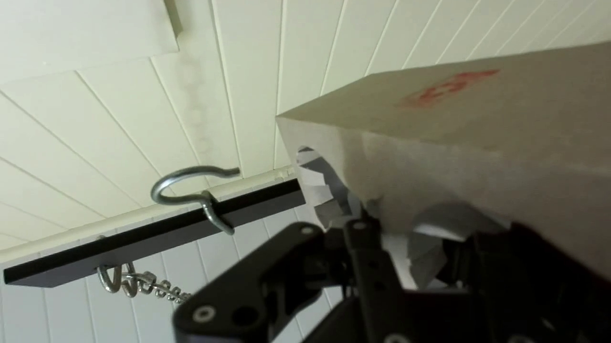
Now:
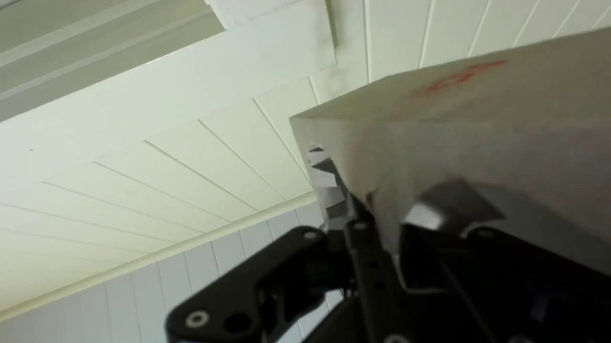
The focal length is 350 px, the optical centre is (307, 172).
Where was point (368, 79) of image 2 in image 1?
[224, 73]
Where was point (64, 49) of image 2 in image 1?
out of view
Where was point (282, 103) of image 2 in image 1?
[119, 85]
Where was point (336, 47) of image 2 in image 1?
[178, 32]
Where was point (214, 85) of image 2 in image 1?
[10, 42]
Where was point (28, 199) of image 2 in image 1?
out of view
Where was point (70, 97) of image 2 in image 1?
out of view
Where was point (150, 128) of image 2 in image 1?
out of view
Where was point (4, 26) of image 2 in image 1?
out of view
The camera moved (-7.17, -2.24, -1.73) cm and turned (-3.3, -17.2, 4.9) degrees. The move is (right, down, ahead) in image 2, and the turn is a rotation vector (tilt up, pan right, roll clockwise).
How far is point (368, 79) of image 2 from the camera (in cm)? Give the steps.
Same point in image 1: (224, 73)
Lens distortion: small
With the camera's turn undone = (224, 73) rotated by (3.3, 17.2, -4.9) degrees = (321, 57)
Parallax in x = 321 - 368 = -47 px
Pixels from centre = 321 - 307 = 14 px
Depth = (focal length * move right - pixels from centre * move ahead) / parallax = (350 * (-7.17) - 14 * (-1.73)) / (-47) = (-2509.5 - (-24.22)) / (-47) = -2485.28 / (-47) = 52.9 cm
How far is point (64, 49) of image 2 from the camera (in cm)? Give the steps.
Same point in image 1: out of view, so can't triangulate
Estimated depth ≈ 35.9 cm
